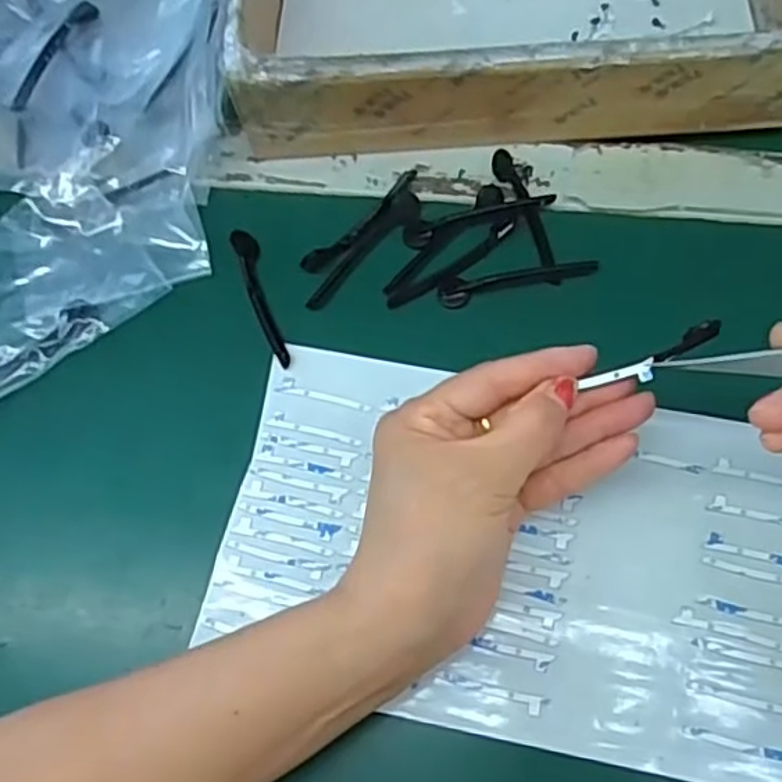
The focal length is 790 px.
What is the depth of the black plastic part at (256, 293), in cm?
36.8
